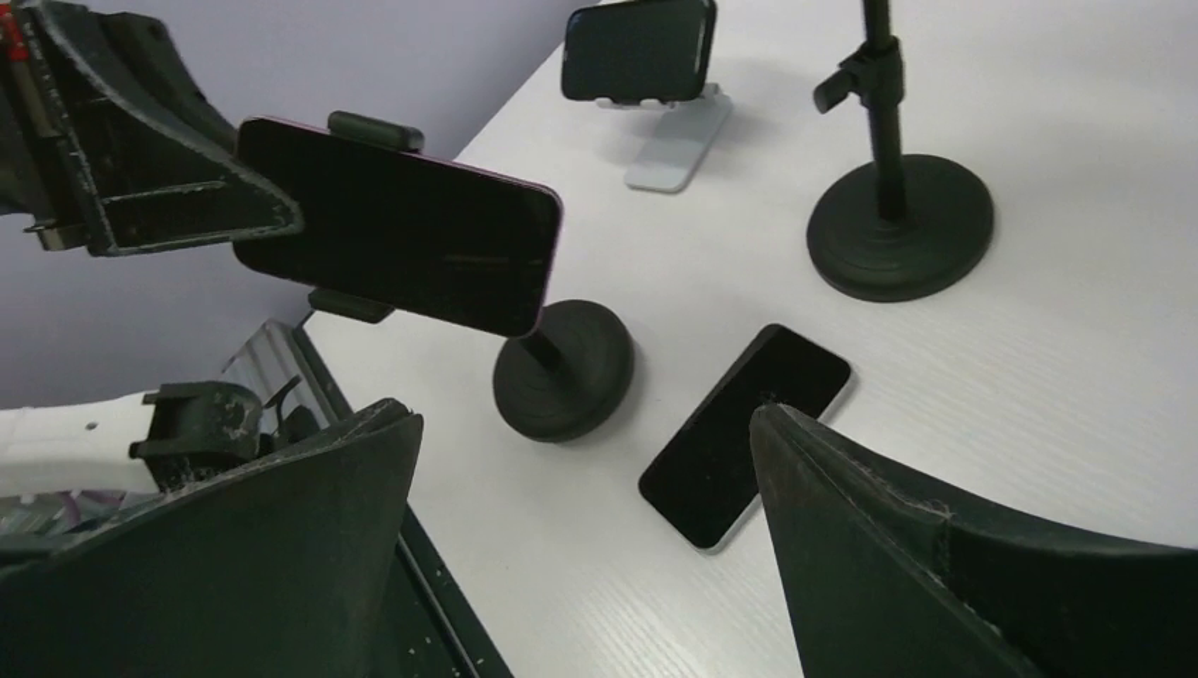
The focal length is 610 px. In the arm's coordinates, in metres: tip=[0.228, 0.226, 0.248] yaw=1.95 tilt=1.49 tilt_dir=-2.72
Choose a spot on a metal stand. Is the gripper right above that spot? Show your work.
Metal stand: pixel (671, 156)
Spot straight below the gripper: (809, 599)
Error right in the picture ≈ -0.044 m
Error up in the picture ≈ 0.372 m
Picture right, in the arm's axes = (cos(yaw), sin(yaw)) = (cos(1.95), sin(1.95)) = (-0.370, 0.929)
Picture up, in the arm's axes = (-sin(yaw), cos(yaw)) = (-0.929, -0.370)
Move = error right × picture right + error up × picture up = -0.044 × (-0.370, 0.929) + 0.372 × (-0.929, -0.370) = (-0.329, -0.179) m
Goal = tip + move = (0.228, 0.226) + (-0.329, -0.179) = (-0.101, 0.047) m
Distance to move = √((-0.329)² + (-0.179)²) = 0.375 m
Lined up (within 0.02 m)? 0.375 ≥ 0.02, so no
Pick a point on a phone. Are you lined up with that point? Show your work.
Phone: pixel (425, 239)
Spot straight below the gripper: (809, 599)
Error right in the picture ≈ -0.091 m
Error up in the picture ≈ 0.115 m
Picture right, in the arm's axes = (cos(yaw), sin(yaw)) = (cos(1.95), sin(1.95)) = (-0.370, 0.929)
Picture up, in the arm's axes = (-sin(yaw), cos(yaw)) = (-0.929, -0.370)
Move = error right × picture right + error up × picture up = -0.091 × (-0.370, 0.929) + 0.115 × (-0.929, -0.370) = (-0.073, -0.127) m
Goal = tip + move = (0.228, 0.226) + (-0.073, -0.127) = (0.155, 0.099) m
Distance to move = √((-0.073)² + (-0.127)²) = 0.146 m
Lined up (within 0.02 m)? 0.146 ≥ 0.02, so no
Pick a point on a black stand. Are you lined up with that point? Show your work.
Black stand: pixel (562, 367)
Spot straight below the gripper: (809, 599)
Error right in the picture ≈ -0.134 m
Error up in the picture ≈ 0.162 m
Picture right, in the arm's axes = (cos(yaw), sin(yaw)) = (cos(1.95), sin(1.95)) = (-0.370, 0.929)
Picture up, in the arm's axes = (-sin(yaw), cos(yaw)) = (-0.929, -0.370)
Move = error right × picture right + error up × picture up = -0.134 × (-0.370, 0.929) + 0.162 × (-0.929, -0.370) = (-0.101, -0.184) m
Goal = tip + move = (0.228, 0.226) + (-0.101, -0.184) = (0.127, 0.042) m
Distance to move = √((-0.101)² + (-0.184)²) = 0.210 m
Lined up (within 0.02 m)? 0.210 ≥ 0.02, so no
